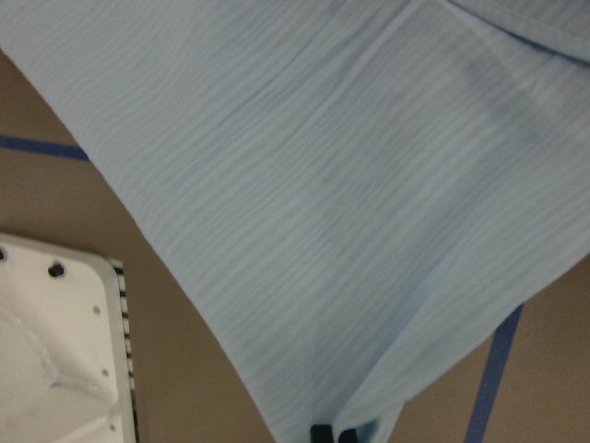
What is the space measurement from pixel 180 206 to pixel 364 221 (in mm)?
105

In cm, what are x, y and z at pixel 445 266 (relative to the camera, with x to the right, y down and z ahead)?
(7.5, 2.3, 21.3)

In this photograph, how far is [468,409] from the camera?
0.260 m

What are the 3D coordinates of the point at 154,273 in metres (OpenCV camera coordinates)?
(-0.101, 0.038, 0.304)

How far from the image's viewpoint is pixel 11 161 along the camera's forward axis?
311mm

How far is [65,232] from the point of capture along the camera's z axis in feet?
1.038

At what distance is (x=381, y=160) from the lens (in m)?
0.224

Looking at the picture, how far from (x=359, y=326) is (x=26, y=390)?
0.294 m

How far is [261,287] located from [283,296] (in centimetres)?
1.4

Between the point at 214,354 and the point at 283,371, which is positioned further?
the point at 214,354

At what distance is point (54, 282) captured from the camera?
1.063ft

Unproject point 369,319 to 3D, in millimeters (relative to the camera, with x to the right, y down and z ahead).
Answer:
(37, 50, 216)

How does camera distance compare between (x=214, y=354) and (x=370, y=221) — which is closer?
(x=370, y=221)

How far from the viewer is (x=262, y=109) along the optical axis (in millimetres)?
237

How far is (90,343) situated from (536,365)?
311 mm

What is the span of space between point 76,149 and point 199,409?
0.214 metres

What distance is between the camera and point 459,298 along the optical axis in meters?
0.207

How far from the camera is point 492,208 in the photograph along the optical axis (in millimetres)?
209

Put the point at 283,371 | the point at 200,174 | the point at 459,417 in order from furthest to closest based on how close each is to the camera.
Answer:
1. the point at 459,417
2. the point at 200,174
3. the point at 283,371

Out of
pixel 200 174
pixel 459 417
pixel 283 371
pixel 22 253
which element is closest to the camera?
pixel 283 371

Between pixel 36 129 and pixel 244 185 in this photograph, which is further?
pixel 36 129

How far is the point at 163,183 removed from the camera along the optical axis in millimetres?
248

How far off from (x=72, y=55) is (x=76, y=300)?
0.577 feet
